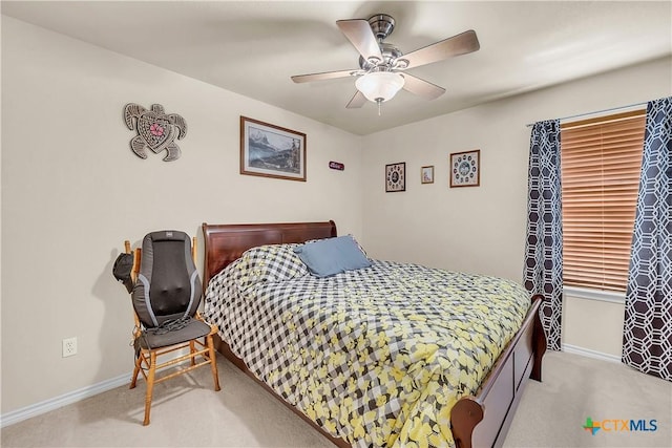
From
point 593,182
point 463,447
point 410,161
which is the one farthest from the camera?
point 410,161

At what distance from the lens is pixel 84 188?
6.59 ft

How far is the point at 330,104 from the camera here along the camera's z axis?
304 centimetres

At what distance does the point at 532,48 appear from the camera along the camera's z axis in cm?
205

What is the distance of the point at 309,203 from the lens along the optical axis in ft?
11.5

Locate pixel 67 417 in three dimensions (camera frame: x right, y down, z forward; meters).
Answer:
(-1.67, 1.20, 1.82)

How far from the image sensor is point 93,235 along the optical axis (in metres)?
2.04

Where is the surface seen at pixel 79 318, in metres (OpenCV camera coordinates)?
(-1.76, 0.65, 2.00)

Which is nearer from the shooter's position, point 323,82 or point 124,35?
point 124,35

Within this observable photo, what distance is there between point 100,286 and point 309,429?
1.74 metres

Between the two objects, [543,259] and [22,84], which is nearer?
[22,84]

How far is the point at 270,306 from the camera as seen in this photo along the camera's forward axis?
191cm

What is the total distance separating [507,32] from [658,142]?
1.46 m

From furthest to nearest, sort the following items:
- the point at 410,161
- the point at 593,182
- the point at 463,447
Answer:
the point at 410,161 > the point at 593,182 > the point at 463,447

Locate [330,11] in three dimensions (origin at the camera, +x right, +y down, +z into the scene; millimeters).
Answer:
(-33, -1219, 1672)

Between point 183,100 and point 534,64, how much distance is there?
9.31 ft

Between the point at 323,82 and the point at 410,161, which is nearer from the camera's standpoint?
the point at 323,82

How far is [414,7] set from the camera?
1644 mm

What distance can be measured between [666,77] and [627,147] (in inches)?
20.6

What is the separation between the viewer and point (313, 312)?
5.44ft

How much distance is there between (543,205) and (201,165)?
3.09 m

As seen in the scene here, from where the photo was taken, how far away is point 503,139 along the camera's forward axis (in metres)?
2.96

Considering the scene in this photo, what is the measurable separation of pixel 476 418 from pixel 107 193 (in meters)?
2.54
